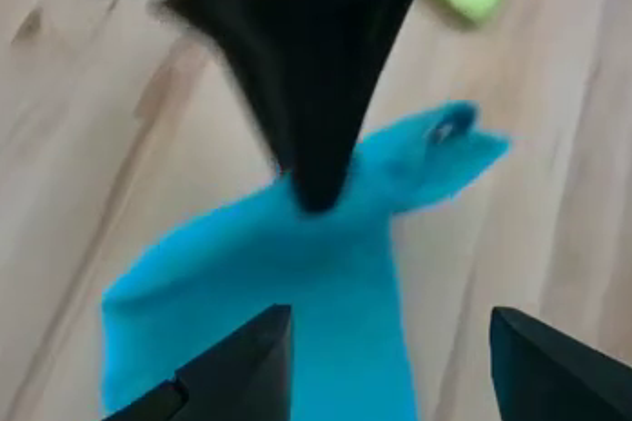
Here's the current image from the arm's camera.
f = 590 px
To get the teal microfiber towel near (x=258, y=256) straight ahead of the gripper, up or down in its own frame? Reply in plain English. In the end effector's frame, the vertical direction toward the teal microfiber towel near (x=258, y=256) is down.
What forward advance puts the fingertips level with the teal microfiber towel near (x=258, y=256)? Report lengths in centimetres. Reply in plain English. In the pointing direction, the distance still to close between the jaws and the teal microfiber towel near (x=258, y=256) is 16.6 cm.
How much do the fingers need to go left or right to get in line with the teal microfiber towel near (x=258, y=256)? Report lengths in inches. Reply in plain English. I need to move sideways to line up with the teal microfiber towel near (x=258, y=256), and the move is 2.0 in left.
